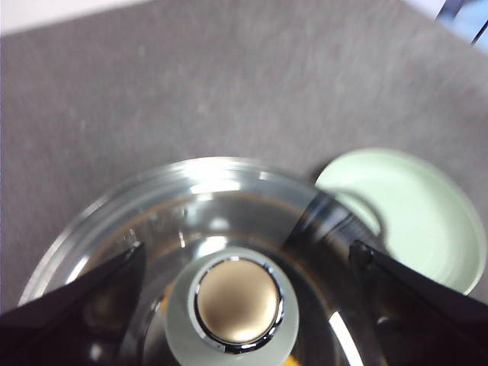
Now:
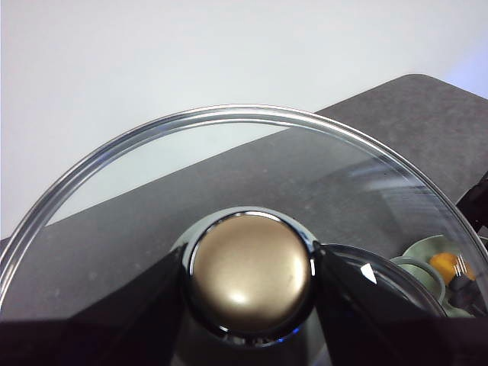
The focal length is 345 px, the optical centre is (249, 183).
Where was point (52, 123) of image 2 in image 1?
out of view
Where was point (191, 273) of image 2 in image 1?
moved
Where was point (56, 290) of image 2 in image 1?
out of view
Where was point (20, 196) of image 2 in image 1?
out of view
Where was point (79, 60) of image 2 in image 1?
out of view
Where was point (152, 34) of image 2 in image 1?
out of view
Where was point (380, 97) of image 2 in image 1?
out of view
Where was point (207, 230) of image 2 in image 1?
moved
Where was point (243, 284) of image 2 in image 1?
moved
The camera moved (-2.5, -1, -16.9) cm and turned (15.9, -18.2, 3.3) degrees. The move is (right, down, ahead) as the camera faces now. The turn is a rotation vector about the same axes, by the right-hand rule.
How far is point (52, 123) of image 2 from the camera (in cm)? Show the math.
Match in image 1: out of view, so can't triangulate
Estimated depth ≈ 64.0 cm
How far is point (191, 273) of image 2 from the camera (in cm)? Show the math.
Match in image 1: it moved, so can't triangulate
Estimated depth ≈ 11.4 cm
